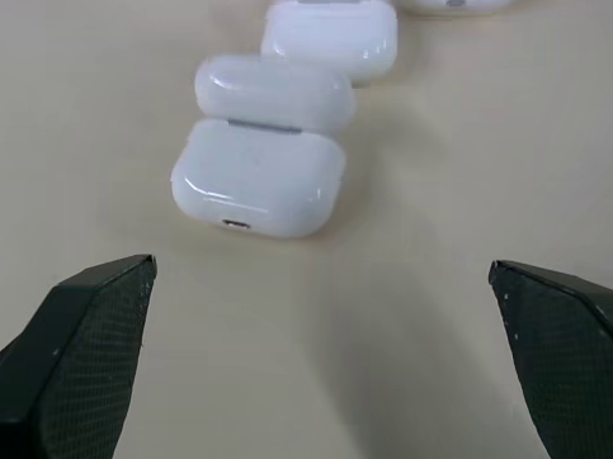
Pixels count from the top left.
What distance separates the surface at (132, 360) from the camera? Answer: 9 centimeters
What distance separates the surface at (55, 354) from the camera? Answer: 6 centimeters
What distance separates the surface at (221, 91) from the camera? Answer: 16 centimeters
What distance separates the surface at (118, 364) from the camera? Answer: 8 centimeters
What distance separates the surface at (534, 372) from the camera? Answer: 9 centimeters
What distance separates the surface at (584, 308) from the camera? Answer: 7 centimeters
